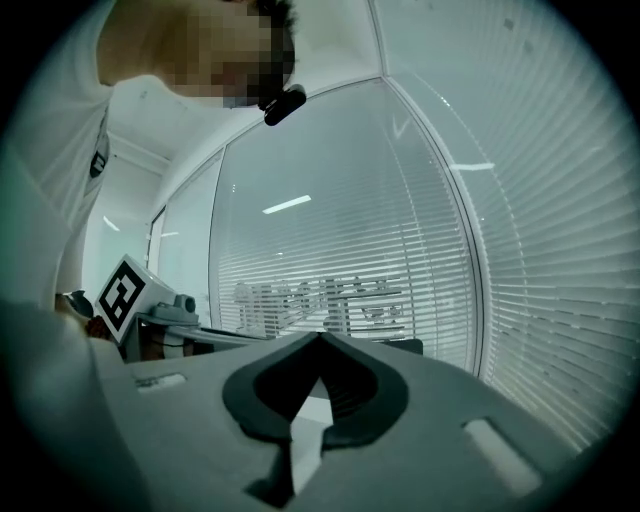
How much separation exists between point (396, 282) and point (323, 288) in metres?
0.246

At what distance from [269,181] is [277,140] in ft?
0.920

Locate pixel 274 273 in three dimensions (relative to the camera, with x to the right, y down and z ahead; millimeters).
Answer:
(-194, 70, 598)

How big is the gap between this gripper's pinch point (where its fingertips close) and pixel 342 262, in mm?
415

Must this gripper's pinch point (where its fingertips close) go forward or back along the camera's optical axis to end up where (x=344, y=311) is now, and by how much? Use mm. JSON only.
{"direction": "forward", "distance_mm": 383}

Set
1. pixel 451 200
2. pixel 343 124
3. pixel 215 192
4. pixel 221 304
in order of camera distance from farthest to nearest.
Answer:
pixel 215 192, pixel 221 304, pixel 343 124, pixel 451 200

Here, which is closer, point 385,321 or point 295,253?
point 385,321

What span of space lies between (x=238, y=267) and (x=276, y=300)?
0.880 ft

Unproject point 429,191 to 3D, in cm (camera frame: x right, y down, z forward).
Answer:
(37.1, -22.5, 43.1)

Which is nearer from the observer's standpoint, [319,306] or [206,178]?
[319,306]

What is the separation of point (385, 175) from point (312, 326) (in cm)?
61.3

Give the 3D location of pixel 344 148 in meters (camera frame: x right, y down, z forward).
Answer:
(0.096, -0.460, 0.557)

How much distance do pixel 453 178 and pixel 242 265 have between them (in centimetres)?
92.7

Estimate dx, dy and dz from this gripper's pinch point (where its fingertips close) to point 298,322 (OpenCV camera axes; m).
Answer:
(-0.080, 0.194, 0.427)

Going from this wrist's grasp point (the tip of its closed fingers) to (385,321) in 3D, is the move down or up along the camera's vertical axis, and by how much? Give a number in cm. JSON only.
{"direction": "down", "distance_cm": 15.7}

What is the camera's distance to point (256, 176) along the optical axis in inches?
27.83

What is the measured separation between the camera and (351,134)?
55.3 centimetres

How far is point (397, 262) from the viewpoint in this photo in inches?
17.84

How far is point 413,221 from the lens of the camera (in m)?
0.446

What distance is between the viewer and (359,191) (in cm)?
51.9

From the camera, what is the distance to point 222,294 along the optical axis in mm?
695

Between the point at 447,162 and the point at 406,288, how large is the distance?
1.556 ft

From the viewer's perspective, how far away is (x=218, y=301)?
27.65 inches

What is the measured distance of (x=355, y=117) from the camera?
55.6 cm

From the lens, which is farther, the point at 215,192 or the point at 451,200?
the point at 215,192

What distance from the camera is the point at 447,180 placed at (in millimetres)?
402

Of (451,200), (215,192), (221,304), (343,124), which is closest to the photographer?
(451,200)
